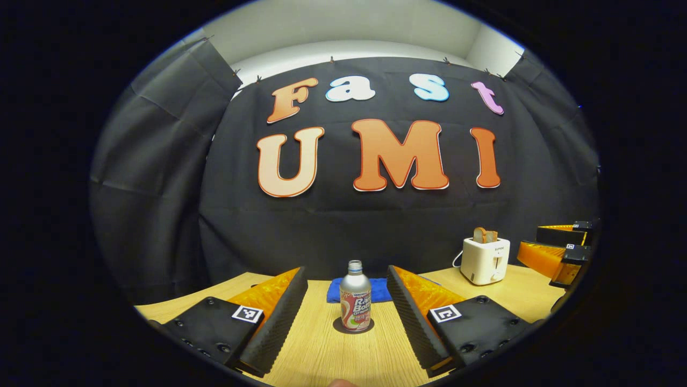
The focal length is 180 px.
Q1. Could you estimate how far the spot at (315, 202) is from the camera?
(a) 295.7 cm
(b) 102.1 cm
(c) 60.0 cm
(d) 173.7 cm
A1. (c)

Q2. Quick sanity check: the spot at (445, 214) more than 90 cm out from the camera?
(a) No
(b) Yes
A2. (a)

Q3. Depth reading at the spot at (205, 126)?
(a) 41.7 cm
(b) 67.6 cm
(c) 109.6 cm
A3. (b)

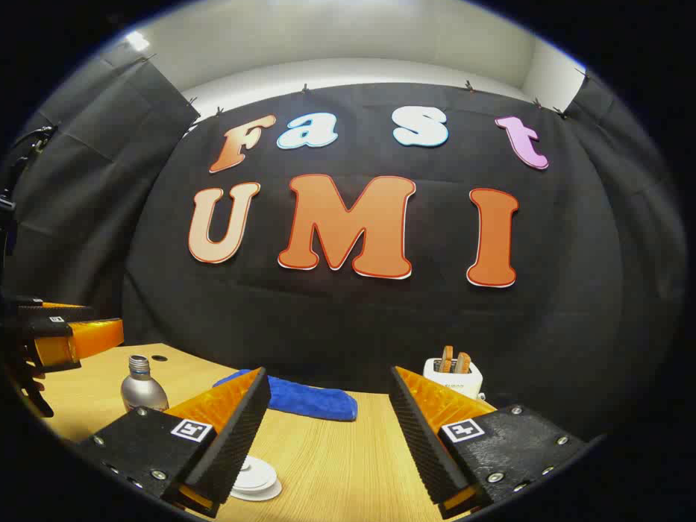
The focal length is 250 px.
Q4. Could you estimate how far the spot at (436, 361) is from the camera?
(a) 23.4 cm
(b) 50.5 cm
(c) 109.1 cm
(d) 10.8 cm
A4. (b)

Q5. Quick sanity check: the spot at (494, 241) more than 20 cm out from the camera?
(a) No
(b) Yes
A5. (b)

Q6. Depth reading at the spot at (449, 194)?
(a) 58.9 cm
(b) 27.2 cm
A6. (a)

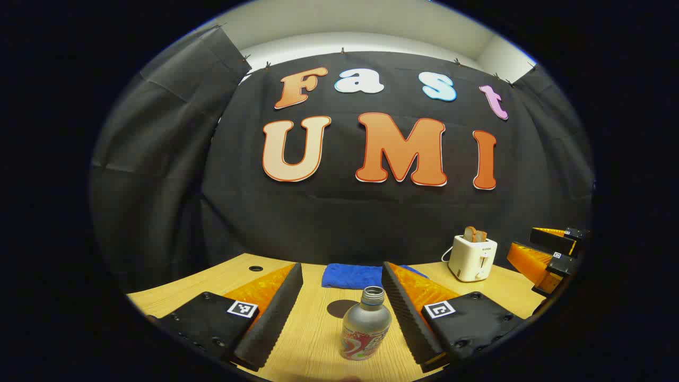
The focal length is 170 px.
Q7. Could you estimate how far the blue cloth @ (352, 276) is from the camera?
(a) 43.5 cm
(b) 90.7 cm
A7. (a)

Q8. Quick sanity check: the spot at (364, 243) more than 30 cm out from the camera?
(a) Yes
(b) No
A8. (a)

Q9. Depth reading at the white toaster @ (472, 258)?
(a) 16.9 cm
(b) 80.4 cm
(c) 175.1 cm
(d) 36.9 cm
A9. (d)

